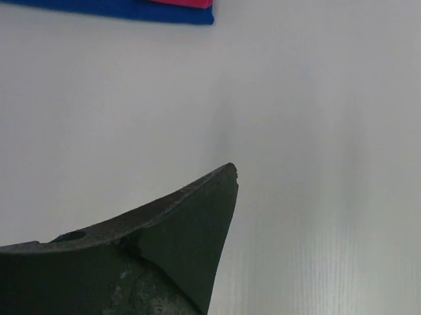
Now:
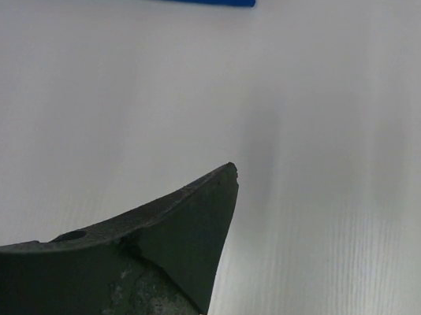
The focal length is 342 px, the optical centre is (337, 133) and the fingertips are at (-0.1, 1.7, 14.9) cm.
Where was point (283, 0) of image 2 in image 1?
[239, 18]
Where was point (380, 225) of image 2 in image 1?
[342, 231]
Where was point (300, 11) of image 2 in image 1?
[255, 27]
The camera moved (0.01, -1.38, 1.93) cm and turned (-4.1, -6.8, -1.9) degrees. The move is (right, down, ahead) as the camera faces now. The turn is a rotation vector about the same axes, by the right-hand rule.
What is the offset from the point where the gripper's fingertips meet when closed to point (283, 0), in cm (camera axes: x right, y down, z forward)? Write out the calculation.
Match in image 1: (239, 18)
Lens distortion: small
Corrected for the turn = (239, 18) rotated by (4.1, 6.8, 1.9) degrees = (284, -9)
Parallax in y = -9 - 0 = -9 px, too small to triangulate
Depth ≈ 34.8 cm
Right of the camera ≈ -5.5 cm
Down from the camera ≈ -13.7 cm
Offset = (right, down, depth) - fingertips = (-5.5, -13.7, 34.8) - (-0.1, 1.7, 14.9) = (-5.4, -15.4, 19.9) cm
Is that point where the fingertips would close? no
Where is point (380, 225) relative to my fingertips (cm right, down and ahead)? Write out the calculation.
Match in image 1: (342, 231)
Lens distortion: small
Corrected for the turn = (342, 231) rotated by (4.1, 6.8, 1.9) degrees = (380, 206)
Parallax in y = 206 - 225 = -19 px
Pixels from centre = 206 - 133 = 73 px
Depth = (focal length · move down - pixels from centre · move ahead) / parallax = (342 · (-1.38) - 73 · 1.93) / (-19) = (-471.96 - 140.89) / (-19) = -612.85 / (-19) = 32.3 cm
Right of the camera = (x - centre x) · depth / focal length = (380 - 337) · 32.3 / 342 = 4.1 cm
Down from the camera = (y - centre y) · depth / focal length = (225 - 133) · 32.3 / 342 = 8.7 cm
Offset = (right, down, depth) - fingertips = (4.1, 8.7, 32.3) - (-0.1, 1.7, 14.9) = (4.2, 7.0, 17.4) cm
Is that point where the fingertips would close? no
